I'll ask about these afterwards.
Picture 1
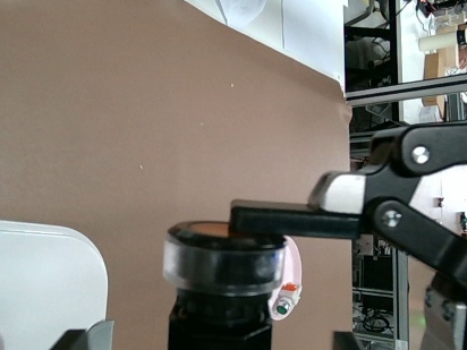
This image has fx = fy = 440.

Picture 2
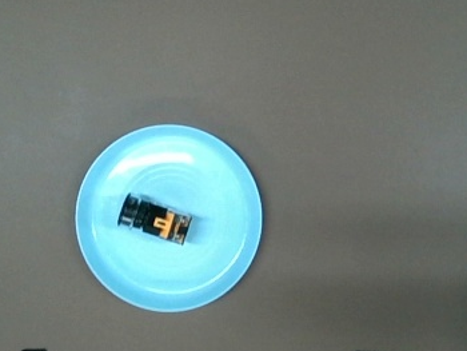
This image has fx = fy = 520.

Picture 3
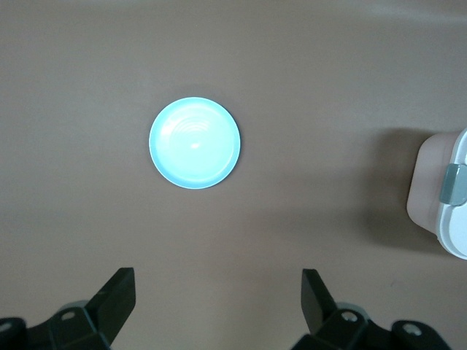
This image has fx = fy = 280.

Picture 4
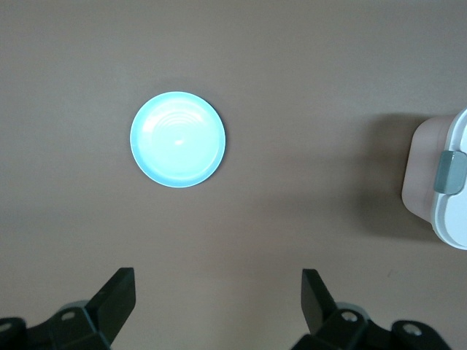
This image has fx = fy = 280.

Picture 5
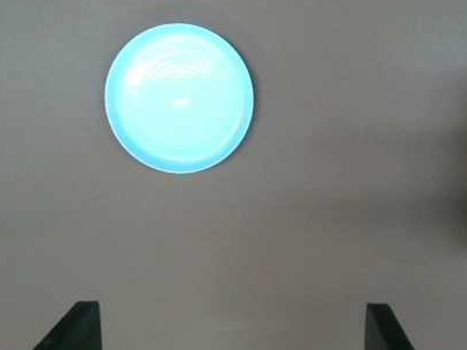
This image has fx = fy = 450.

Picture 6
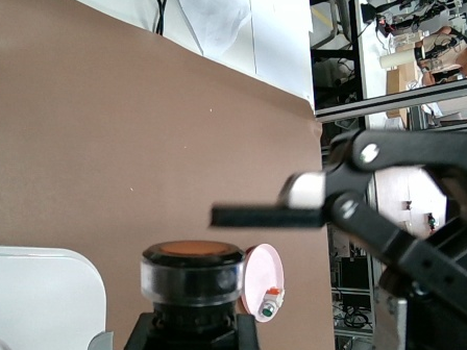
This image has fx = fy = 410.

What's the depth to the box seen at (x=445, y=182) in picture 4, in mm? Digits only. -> 419
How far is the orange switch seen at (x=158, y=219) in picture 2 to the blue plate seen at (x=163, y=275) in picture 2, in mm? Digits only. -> 70
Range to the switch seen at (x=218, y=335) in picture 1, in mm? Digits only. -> 118
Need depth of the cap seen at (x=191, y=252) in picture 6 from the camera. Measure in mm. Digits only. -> 134
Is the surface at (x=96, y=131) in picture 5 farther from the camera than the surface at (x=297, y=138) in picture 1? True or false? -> False.
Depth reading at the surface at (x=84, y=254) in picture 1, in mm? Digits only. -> 397
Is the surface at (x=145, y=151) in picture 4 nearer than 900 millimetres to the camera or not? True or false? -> True.
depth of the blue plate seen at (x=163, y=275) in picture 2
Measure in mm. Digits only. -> 525
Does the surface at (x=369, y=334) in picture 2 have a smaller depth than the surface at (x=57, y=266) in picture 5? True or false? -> True.
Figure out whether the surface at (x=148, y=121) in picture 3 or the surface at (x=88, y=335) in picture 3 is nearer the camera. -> surface at (x=88, y=335) in picture 3
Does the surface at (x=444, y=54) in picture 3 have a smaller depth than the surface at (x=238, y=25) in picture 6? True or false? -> True.
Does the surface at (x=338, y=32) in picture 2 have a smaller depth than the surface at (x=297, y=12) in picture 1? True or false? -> True.
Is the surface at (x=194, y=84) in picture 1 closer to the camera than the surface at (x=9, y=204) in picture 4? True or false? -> False.
